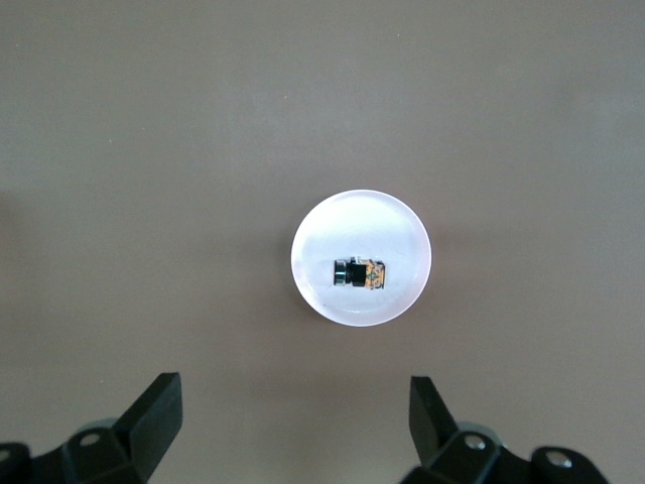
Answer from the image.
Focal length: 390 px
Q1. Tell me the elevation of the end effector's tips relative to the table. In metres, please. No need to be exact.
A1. To bring its tips level with the table, the hand must descend 0.37 metres.

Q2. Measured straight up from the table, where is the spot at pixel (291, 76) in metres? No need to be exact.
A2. The spot at pixel (291, 76) is 0.00 metres above the table.

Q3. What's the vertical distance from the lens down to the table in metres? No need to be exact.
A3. The camera is 0.53 metres above the table.

